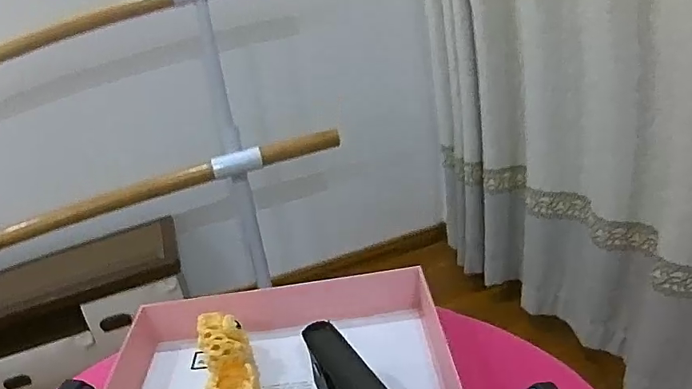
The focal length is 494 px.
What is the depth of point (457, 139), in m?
1.456
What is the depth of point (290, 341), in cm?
46.5
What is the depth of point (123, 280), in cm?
123.8
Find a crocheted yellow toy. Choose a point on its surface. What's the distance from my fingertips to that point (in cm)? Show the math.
Where the fingertips would meet: at (310, 382), depth ≈ 12.9 cm
Crocheted yellow toy: at (227, 370), depth ≈ 40.4 cm
Ahead = object depth - fingertip depth = 40.4 - 12.9 = 27.5 cm
Right of the fingertips ≈ -6.7 cm
Down from the fingertips ≈ 6.8 cm
Total distance = √(ahead² + right² + down²) = √(27.5² + (-6.7)² + 6.8²) = 29.1 cm
